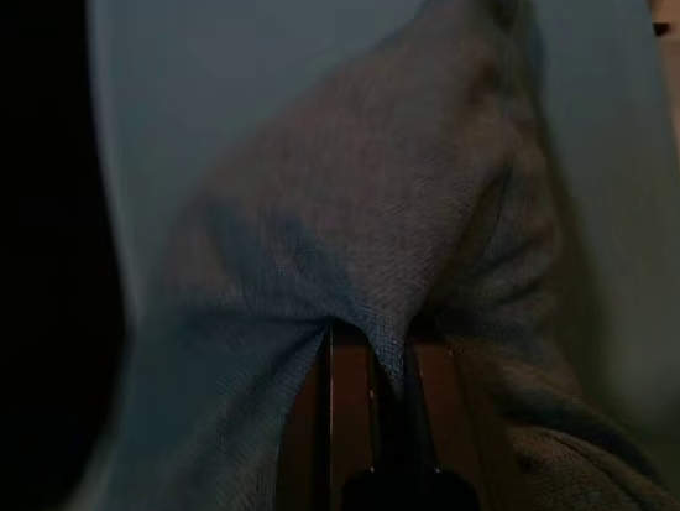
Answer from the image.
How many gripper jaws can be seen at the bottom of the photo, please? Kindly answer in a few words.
Two jaws

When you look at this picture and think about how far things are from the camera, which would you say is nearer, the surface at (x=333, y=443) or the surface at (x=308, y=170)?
surface at (x=333, y=443)

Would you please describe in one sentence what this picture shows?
In a dimly lit scene, a gripper pinches a crumpled piece of greyish woven cloth above a smooth, pale bluish surface.

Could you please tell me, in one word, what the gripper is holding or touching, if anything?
Fabric

